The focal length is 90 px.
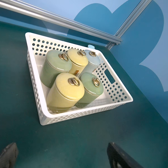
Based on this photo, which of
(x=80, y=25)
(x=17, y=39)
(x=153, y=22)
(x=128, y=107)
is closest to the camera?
(x=17, y=39)

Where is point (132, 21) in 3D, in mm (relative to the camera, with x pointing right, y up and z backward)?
(308, 388, -760)

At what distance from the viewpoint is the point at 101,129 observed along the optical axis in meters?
0.319

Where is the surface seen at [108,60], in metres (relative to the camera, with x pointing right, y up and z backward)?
(0.147, 0.138, -0.685)

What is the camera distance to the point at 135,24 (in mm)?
753

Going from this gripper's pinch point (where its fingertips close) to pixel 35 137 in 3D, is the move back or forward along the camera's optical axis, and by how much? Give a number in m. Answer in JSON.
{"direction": "forward", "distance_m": 0.099}

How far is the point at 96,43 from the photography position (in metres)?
0.765

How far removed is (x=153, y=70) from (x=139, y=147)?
18.44 inches

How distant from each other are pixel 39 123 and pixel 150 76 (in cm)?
71.1

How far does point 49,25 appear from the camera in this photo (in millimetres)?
464

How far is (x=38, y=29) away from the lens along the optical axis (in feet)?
1.461

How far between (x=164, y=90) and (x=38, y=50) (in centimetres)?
70.6

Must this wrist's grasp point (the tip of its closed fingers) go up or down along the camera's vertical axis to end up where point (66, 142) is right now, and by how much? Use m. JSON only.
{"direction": "down", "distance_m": 0.082}

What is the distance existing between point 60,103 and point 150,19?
76.3 centimetres

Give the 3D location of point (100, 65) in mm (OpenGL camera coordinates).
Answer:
(67, 75, -463)

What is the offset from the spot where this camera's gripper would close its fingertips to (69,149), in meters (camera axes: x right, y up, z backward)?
(-0.016, -0.095, -0.131)

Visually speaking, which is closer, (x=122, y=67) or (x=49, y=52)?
(x=49, y=52)

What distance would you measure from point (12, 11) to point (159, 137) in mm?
805

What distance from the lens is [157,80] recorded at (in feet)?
2.202

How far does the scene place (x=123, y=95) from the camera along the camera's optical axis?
400 mm

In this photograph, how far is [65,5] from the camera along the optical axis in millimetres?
460

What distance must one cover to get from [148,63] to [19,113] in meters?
0.758

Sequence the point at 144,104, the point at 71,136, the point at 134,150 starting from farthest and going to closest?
the point at 144,104 > the point at 134,150 > the point at 71,136

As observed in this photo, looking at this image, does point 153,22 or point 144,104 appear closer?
point 144,104

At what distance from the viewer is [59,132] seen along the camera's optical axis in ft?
0.750

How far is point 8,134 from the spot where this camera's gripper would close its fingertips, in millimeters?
156
